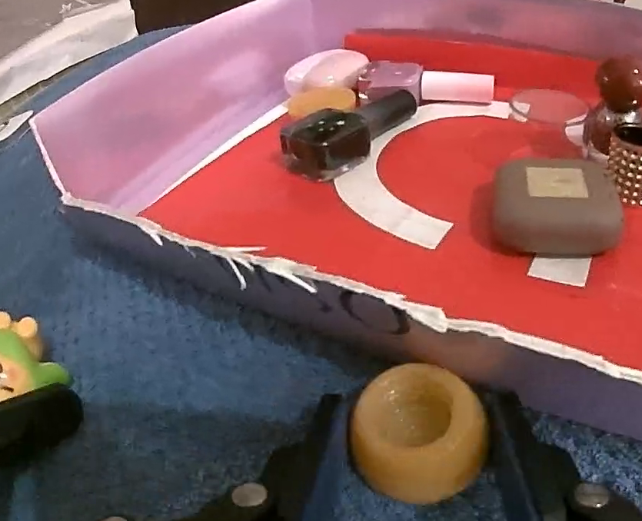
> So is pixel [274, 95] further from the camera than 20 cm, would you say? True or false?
true
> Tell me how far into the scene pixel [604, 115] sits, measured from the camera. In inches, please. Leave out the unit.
7.0
